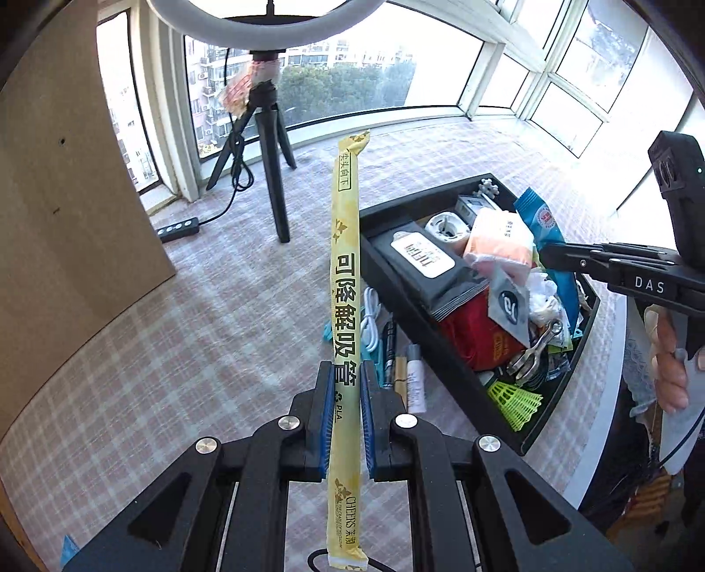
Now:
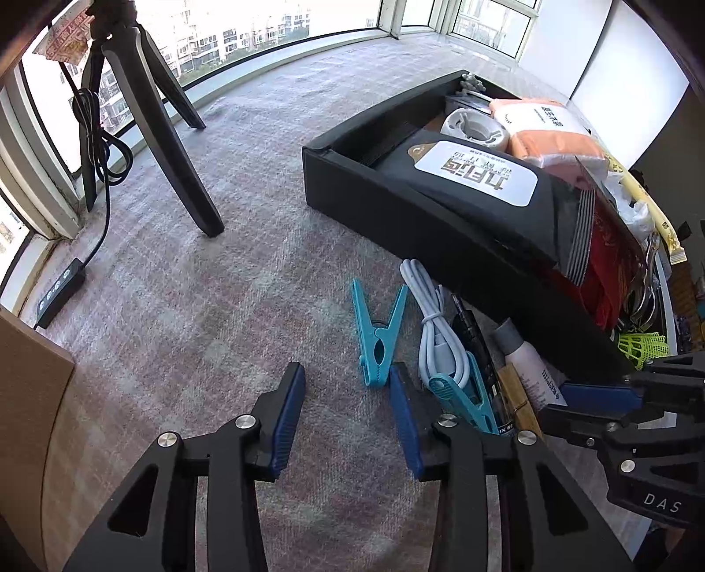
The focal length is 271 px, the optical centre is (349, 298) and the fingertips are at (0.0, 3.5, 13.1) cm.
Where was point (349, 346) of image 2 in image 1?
[326, 315]
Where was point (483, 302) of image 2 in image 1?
[404, 327]
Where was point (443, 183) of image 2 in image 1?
[398, 257]
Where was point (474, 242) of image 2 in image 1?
[399, 290]
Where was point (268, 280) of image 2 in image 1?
[302, 273]
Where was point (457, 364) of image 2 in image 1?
[371, 340]
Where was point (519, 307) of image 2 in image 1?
[421, 337]
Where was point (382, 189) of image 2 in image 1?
[366, 252]
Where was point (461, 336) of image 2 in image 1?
[383, 332]
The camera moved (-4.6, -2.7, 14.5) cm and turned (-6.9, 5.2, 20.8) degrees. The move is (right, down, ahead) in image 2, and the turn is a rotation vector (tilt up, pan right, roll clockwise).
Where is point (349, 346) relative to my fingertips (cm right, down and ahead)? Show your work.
Same point in image 1: (326, 315)
Lens distortion: small
With the camera's turn undone = (326, 315) rotated by (6.9, -5.2, -20.8) degrees = (303, 295)
Parallax in y = 295 - 346 = -51 px
Pixels from centre = 295 - 298 = -3 px
Depth = (focal length * move down - pixels from centre * move ahead) / parallax = (271 * (-2.7) - (-3) * 14.5) / (-51) = (-731.7 - (-43.5)) / (-51) = -688.2 / (-51) = 13.5 cm
Right of the camera = (x - centre x) * depth / focal length = (349 - 349) * 13.5 / 271 = 0.0 cm
Down from the camera = (y - centre y) * depth / focal length = (346 - 298) * 13.5 / 271 = 2.4 cm
From the fingertips = (right, down, depth) - fingertips = (0.0, 2.4, 13.5) - (0.0, 3.5, 13.1) = (0.0, -1.1, 0.4) cm
If I closed now, would that point be between the fingertips? maybe
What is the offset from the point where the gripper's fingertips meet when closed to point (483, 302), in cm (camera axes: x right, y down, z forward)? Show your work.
Same point in image 1: (404, 327)
Lens distortion: too large to triangulate
Depth by eye: about 14.0 cm
Right of the camera: about 7.6 cm
Down from the camera: about 0.2 cm
From the fingertips = (right, down, depth) - fingertips = (7.6, 0.2, 14.0) - (0.0, 3.5, 13.1) = (7.6, -3.3, 0.9) cm
If I closed now, would that point be between the fingertips? no
